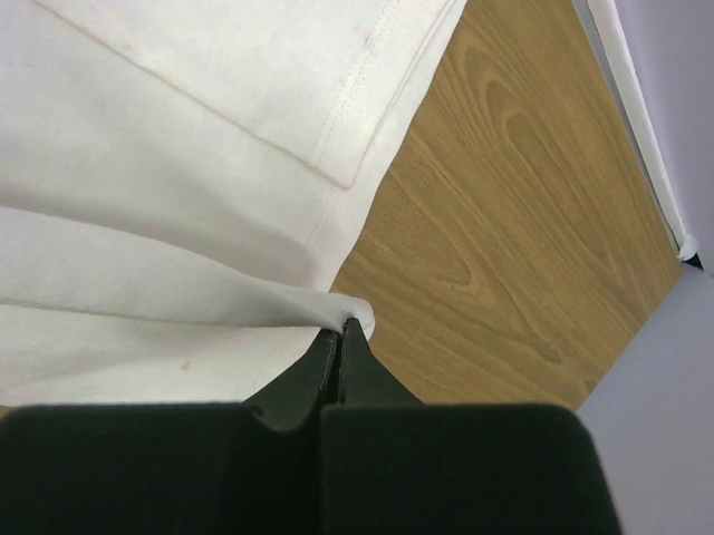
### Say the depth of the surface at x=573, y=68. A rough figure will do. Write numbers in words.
Twenty-three centimetres

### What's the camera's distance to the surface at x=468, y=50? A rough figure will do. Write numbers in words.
Nineteen centimetres

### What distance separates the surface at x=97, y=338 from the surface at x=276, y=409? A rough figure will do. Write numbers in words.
Twelve centimetres

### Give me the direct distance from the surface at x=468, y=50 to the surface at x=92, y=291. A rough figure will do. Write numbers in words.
Eighteen centimetres

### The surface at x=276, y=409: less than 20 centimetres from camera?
Yes

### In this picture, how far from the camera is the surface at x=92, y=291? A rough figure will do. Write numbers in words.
Fifteen centimetres

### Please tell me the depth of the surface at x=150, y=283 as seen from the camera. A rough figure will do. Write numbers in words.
Sixteen centimetres

